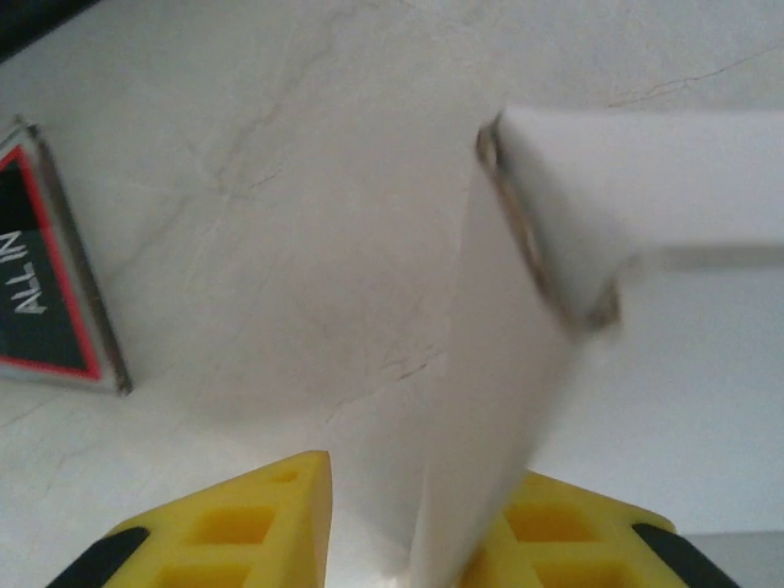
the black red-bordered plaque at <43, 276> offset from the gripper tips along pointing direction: 35 mm
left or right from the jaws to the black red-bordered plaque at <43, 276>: Left
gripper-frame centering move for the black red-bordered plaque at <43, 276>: Left: 81 mm, then up: 27 mm
